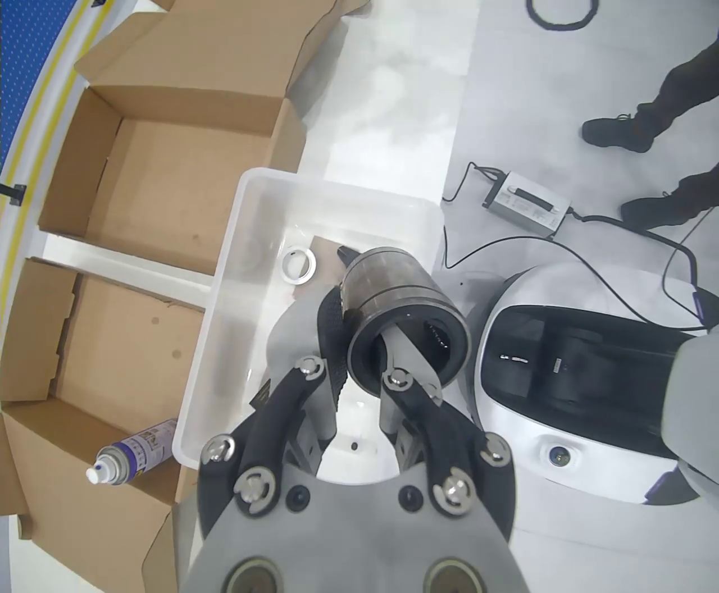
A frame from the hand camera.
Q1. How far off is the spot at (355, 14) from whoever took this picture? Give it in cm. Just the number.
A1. 36.2

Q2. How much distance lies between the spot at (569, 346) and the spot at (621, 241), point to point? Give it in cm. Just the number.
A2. 69.5

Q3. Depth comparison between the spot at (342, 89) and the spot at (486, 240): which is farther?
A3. spot at (486, 240)

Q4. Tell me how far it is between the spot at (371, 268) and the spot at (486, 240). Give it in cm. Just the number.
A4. 108.9

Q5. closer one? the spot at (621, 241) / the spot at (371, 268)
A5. spot at (371, 268)

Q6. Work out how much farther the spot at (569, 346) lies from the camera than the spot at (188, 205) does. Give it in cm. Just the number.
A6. 34.1

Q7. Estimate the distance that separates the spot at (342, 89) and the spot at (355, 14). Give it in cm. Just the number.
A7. 12.9

